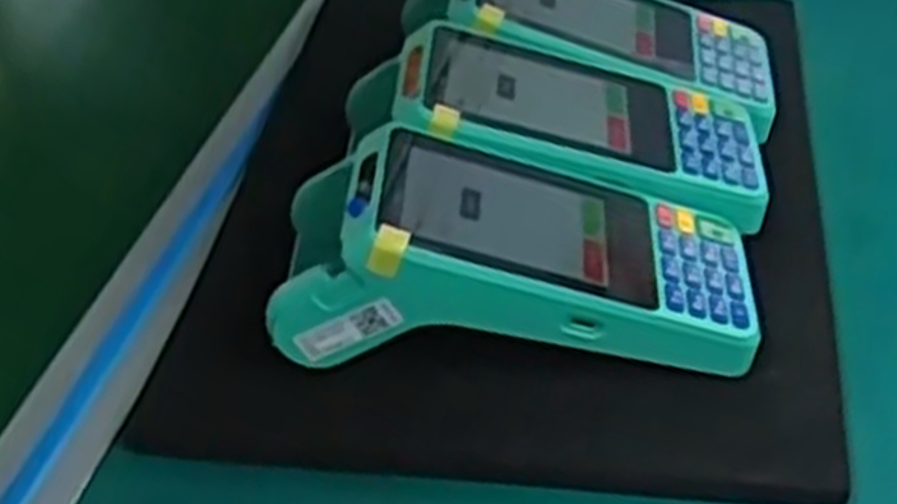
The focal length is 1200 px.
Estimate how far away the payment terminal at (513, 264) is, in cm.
43.6
